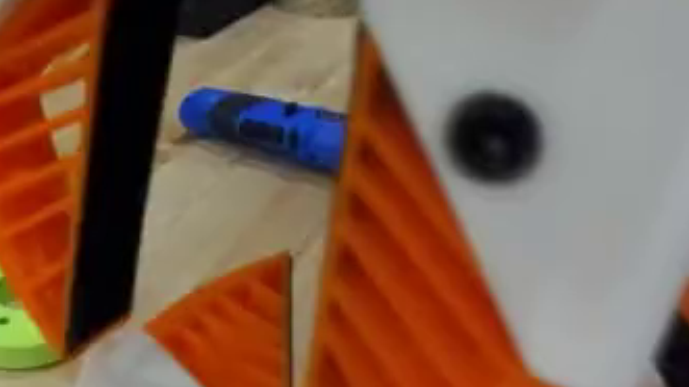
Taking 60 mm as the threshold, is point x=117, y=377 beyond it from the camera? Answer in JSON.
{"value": true}

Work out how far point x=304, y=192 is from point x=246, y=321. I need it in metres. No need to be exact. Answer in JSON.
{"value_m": 0.40}

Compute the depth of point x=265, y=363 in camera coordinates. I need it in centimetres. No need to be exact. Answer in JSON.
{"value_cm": 14}

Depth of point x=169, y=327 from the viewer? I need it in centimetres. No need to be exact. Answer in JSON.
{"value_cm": 14}

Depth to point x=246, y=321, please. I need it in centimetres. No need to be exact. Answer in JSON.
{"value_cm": 14}

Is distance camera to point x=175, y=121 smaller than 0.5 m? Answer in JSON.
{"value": false}

